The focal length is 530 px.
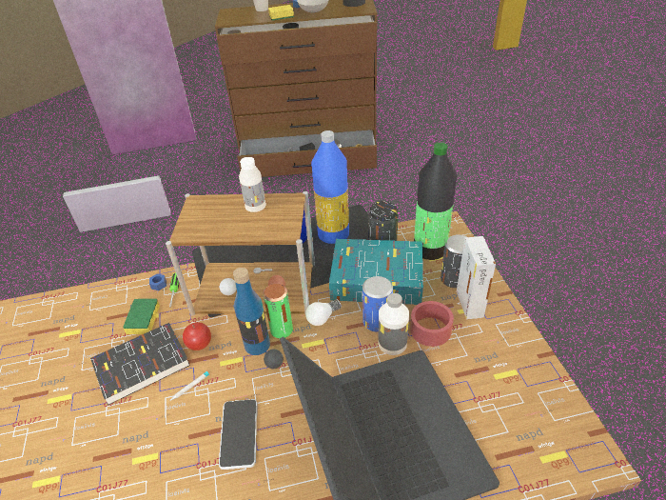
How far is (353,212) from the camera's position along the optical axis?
1.552 m

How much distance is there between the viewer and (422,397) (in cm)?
107.5

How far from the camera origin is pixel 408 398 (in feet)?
3.525

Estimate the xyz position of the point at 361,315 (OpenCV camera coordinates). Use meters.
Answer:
(0.066, 0.156, 1.259)

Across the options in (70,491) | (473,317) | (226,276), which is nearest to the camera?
(70,491)

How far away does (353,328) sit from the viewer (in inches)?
48.52

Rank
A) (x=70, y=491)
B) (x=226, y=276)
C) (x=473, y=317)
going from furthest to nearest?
(x=226, y=276) > (x=473, y=317) > (x=70, y=491)

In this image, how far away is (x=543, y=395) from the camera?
3.544ft

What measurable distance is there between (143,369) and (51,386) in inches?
8.27

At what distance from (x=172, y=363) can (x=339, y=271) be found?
1.433ft

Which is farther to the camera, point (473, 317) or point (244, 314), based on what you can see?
point (473, 317)

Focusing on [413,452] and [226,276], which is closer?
[413,452]

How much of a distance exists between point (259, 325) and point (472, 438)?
18.89 inches

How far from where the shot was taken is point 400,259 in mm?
1307

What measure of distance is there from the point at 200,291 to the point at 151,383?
27.1 centimetres

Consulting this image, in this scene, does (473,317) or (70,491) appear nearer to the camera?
(70,491)

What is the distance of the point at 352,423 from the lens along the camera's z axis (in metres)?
1.038

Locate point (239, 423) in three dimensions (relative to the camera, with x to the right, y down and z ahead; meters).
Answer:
(-0.188, 0.348, 1.052)

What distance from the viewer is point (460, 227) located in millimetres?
1482

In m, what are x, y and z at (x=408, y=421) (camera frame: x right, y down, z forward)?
(0.148, 0.335, 1.035)

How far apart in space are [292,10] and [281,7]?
6.8cm

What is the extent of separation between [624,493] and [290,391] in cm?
114.1

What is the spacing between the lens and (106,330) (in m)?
1.260
